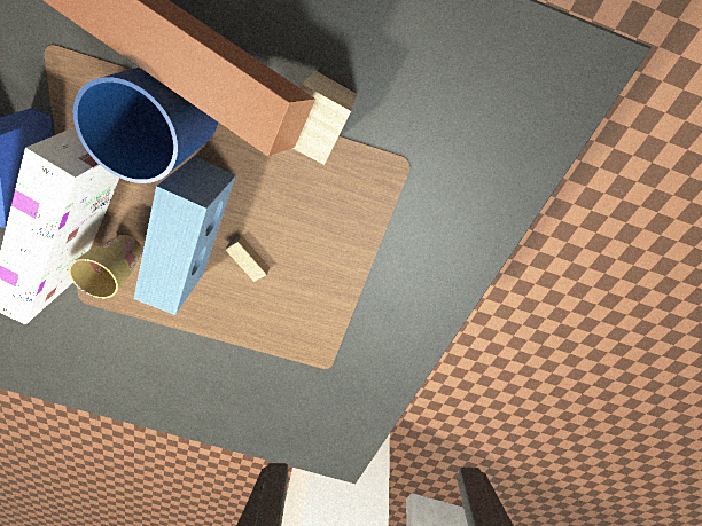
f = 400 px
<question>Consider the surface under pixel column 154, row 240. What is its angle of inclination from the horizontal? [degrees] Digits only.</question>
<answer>0</answer>
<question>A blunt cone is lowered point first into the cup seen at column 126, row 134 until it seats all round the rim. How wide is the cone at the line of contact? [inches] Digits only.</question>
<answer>3.3</answer>
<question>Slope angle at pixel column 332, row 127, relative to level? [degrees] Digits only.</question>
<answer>0</answer>
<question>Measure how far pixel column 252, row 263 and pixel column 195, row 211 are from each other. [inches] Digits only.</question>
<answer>5.2</answer>
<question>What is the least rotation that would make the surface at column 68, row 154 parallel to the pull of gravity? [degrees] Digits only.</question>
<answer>0</answer>
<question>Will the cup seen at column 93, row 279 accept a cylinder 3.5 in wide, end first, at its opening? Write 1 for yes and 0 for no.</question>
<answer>0</answer>
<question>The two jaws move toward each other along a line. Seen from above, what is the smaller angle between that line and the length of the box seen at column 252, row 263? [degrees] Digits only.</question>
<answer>56</answer>
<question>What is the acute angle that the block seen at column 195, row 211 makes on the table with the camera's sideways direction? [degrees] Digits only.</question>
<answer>64</answer>
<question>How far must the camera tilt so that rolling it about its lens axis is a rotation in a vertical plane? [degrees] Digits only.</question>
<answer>56</answer>
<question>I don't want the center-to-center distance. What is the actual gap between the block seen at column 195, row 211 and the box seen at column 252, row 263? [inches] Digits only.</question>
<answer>0.7</answer>
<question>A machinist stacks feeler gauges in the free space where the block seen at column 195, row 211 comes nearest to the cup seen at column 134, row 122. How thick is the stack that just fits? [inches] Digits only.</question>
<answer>0.3</answer>
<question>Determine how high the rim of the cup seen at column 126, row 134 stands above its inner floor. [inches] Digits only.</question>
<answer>3.8</answer>
